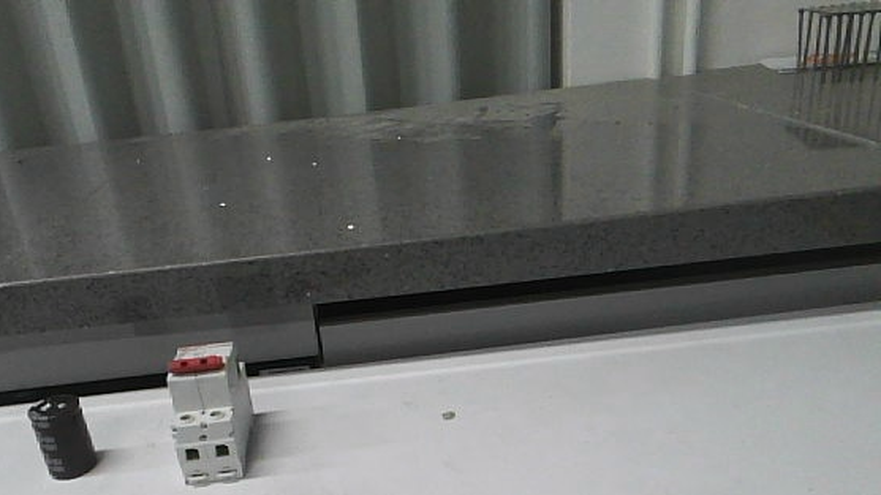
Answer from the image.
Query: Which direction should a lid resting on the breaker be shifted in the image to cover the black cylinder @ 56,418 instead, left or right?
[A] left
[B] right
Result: A
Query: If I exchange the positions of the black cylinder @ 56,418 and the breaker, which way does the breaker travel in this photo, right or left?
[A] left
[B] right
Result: A
